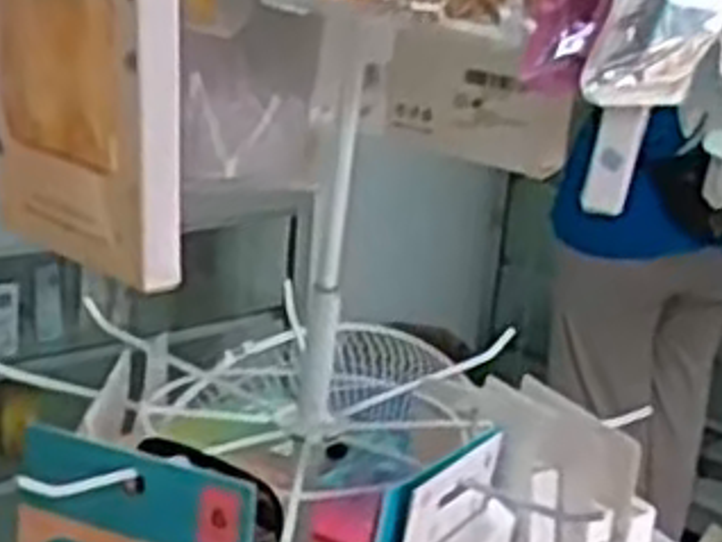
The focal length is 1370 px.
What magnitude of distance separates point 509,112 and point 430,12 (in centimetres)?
13.6

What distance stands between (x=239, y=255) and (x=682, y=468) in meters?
1.002

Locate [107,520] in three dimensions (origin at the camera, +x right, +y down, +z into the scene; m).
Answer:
(-0.076, 0.075, 0.412)

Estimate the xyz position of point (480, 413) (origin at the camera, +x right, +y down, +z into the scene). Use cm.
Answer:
(4.2, 5.0, 47.6)

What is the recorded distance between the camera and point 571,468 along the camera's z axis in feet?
1.487

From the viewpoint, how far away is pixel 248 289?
7.556ft

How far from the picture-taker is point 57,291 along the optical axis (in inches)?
80.94

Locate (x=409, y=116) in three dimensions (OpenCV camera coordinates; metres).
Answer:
(0.017, -0.053, 0.475)

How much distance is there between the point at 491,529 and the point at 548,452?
0.109ft

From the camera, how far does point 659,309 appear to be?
2493 mm

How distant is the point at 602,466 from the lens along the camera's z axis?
1.471 ft

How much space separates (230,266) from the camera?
2312 millimetres

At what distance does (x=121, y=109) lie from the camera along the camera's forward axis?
33.5 cm

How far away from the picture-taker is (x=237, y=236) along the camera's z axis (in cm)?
229.6

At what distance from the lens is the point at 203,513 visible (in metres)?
0.402
